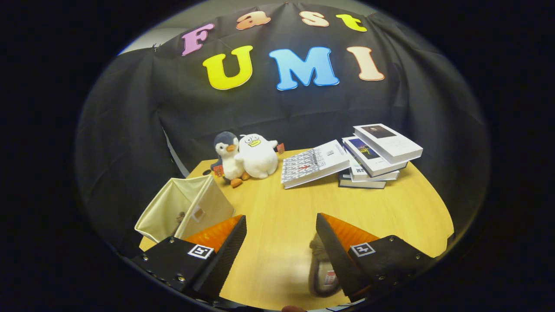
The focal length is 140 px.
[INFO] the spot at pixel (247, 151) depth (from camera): 52.0 cm.
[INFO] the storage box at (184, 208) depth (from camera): 40.3 cm.
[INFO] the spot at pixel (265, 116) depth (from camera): 75.4 cm.
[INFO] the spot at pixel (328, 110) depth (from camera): 70.7 cm.
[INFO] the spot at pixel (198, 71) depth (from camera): 57.6 cm.
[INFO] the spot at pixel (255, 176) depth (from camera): 55.9 cm.
